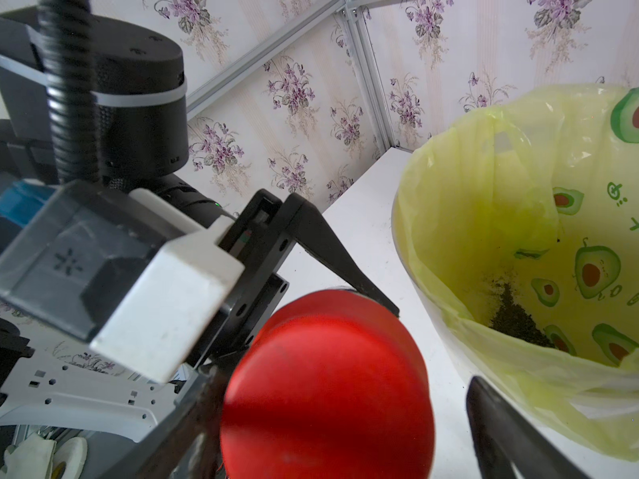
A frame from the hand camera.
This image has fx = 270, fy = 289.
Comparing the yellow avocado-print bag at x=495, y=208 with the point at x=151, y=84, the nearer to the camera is the point at x=151, y=84.
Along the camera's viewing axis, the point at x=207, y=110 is 60 centimetres out.
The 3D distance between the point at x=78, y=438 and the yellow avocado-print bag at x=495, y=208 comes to 97 centimetres.
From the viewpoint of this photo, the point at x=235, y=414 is 8 centimetres away.
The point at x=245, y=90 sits 62 centimetres from the camera.
